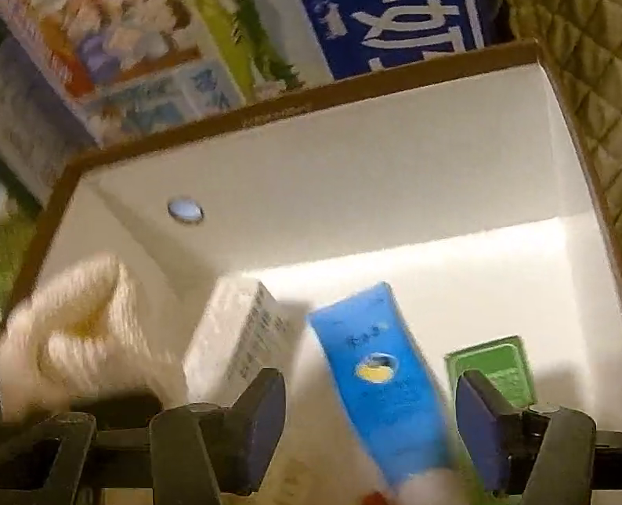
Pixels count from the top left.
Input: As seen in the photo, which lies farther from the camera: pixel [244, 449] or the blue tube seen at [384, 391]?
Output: the blue tube seen at [384, 391]
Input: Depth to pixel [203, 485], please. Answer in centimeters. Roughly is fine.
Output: 7 centimeters
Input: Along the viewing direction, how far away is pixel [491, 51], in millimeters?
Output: 224 millimeters
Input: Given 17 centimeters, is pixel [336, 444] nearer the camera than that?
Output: no
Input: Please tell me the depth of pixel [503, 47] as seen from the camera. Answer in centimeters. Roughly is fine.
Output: 22 centimeters
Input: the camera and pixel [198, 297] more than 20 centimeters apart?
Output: yes
